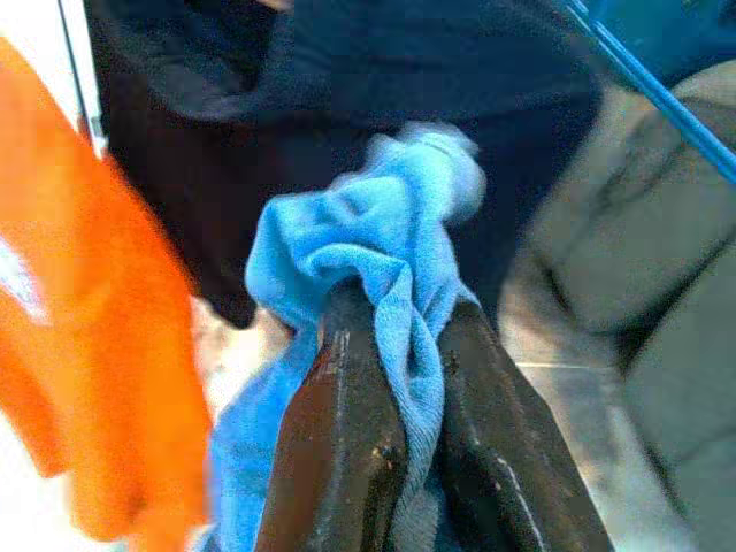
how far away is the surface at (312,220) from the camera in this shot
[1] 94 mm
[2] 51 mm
1

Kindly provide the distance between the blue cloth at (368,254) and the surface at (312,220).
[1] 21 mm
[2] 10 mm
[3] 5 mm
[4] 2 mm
1

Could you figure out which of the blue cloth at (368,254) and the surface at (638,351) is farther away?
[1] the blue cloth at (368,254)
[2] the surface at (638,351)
2

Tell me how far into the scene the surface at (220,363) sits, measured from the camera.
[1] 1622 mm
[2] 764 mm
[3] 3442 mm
2

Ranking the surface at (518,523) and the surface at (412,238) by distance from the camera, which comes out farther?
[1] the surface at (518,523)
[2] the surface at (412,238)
2

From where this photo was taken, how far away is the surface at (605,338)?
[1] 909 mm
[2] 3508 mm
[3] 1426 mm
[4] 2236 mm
1

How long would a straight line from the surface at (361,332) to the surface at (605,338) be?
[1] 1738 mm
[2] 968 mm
2

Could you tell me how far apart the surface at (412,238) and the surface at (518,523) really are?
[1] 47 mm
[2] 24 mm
1

